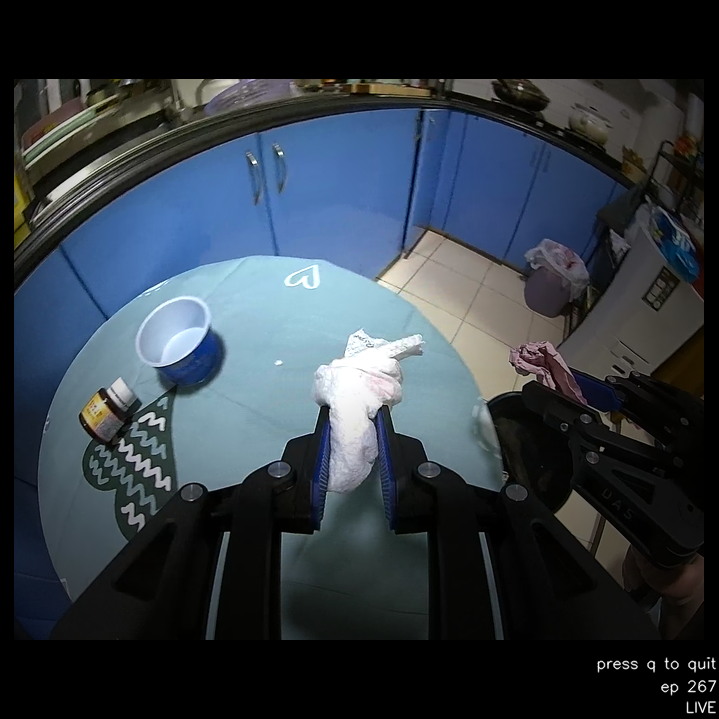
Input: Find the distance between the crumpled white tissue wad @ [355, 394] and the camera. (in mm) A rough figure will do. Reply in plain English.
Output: 114 mm, roughly.
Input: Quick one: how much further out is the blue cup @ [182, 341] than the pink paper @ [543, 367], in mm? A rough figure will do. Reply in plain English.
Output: My estimate is 123 mm.
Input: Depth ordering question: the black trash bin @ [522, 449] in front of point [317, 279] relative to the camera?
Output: No
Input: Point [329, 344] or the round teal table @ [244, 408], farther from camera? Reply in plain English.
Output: Point [329, 344] is further away.
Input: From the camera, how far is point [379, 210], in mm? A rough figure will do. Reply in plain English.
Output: Estimated at 892 mm.
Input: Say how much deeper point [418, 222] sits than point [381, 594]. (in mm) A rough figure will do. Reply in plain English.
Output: By about 1098 mm.
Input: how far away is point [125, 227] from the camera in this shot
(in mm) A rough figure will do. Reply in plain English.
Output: Maybe 267 mm.
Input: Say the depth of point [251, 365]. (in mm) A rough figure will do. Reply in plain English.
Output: 271 mm from the camera.
